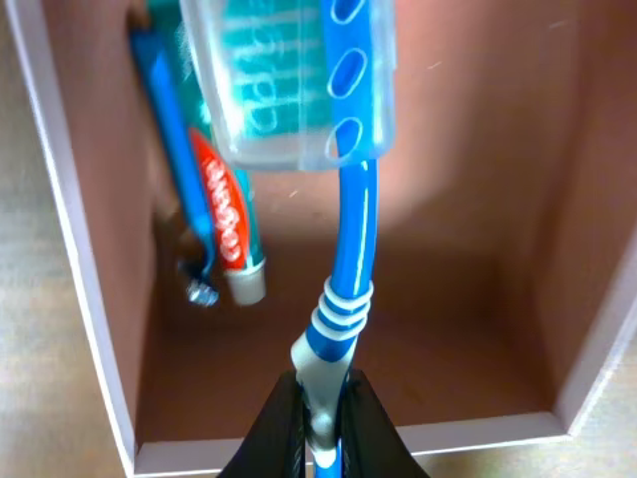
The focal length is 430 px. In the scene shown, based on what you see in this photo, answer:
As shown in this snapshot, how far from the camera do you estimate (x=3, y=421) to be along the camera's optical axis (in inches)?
10.50

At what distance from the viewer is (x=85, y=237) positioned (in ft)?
0.40

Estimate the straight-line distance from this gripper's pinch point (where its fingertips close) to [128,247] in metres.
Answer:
0.11

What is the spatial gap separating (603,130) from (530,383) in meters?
0.13

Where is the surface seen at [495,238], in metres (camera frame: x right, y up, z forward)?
(0.101, 0.000, 0.244)

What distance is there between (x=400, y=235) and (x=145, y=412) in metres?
0.15

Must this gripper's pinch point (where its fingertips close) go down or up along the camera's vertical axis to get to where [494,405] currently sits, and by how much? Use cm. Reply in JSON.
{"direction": "down", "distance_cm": 4.7}

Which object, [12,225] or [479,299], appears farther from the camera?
[479,299]

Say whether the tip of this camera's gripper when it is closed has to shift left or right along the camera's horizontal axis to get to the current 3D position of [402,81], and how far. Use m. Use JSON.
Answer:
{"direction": "right", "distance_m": 0.038}

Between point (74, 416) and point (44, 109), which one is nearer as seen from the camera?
point (44, 109)

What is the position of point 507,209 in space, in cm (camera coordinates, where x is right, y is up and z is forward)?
(10.4, 1.6, 23.5)

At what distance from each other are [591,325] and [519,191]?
82 mm

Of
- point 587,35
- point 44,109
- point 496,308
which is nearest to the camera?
point 44,109

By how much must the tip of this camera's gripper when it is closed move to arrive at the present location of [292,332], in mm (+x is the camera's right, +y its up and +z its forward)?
(-16, -21, 157)

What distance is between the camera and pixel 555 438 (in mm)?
195

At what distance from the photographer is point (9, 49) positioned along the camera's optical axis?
17.4 cm

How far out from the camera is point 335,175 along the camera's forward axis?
216 millimetres

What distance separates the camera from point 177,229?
21.4 centimetres

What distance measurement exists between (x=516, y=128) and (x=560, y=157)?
0.03 metres

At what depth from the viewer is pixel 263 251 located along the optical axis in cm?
23.0

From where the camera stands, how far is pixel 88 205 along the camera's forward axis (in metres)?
0.12

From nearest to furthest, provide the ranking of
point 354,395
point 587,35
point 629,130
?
point 354,395
point 629,130
point 587,35

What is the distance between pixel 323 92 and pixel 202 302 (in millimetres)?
189

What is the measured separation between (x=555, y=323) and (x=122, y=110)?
20.7 cm

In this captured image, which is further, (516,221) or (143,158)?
(516,221)

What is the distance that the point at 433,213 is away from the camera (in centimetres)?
23.2

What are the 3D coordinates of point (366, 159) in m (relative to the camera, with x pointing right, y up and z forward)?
(0.007, 0.011, 0.062)
